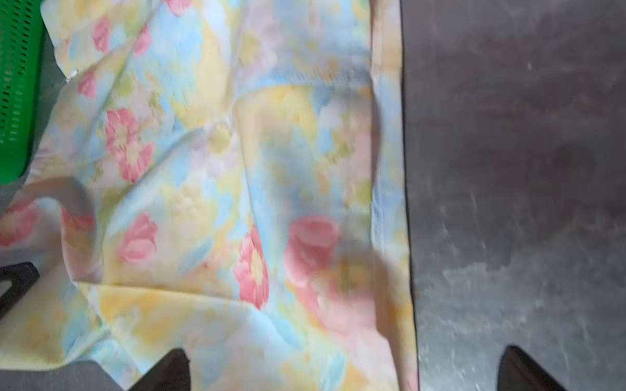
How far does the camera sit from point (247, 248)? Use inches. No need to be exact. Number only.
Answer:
9
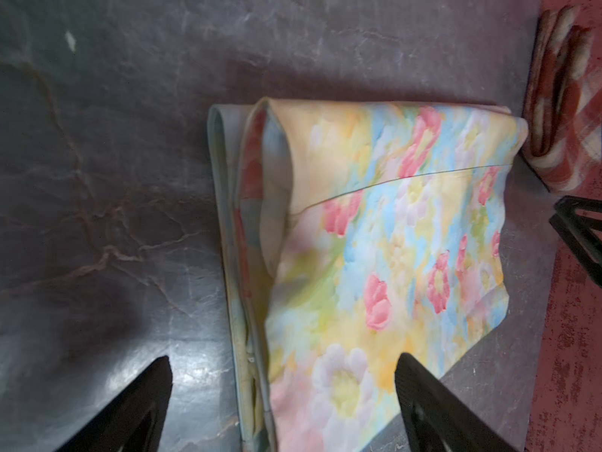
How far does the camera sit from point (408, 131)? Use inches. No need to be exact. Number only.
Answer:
6
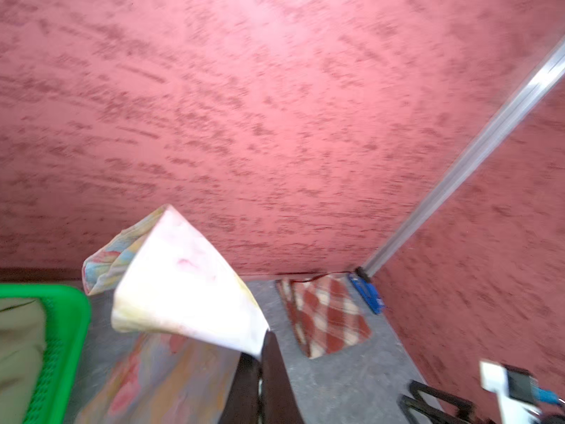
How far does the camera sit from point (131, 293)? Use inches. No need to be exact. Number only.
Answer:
2
